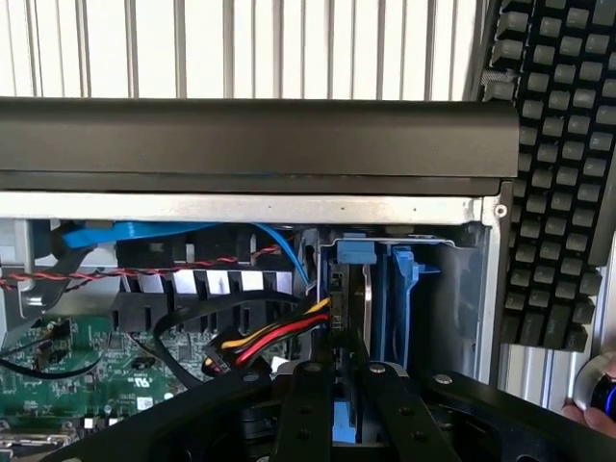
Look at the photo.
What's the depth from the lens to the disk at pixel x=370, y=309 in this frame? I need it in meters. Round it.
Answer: 0.17
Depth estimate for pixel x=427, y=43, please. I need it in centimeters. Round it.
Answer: 31
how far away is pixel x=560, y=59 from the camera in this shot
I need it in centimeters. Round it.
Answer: 27
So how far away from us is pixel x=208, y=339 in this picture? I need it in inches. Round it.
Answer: 12
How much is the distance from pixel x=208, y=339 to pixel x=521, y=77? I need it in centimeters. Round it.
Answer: 32
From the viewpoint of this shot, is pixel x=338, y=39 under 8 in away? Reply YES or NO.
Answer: NO.
